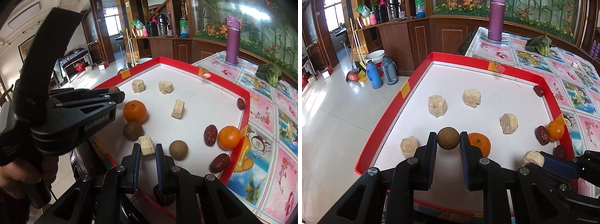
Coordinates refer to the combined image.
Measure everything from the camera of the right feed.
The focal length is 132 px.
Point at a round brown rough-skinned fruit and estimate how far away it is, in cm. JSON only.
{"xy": [448, 138], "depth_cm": 10.9}
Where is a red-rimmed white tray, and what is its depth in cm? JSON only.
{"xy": [493, 65], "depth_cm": 25.9}
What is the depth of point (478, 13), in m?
1.105
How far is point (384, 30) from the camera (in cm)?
123.5
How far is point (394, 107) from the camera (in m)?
0.170
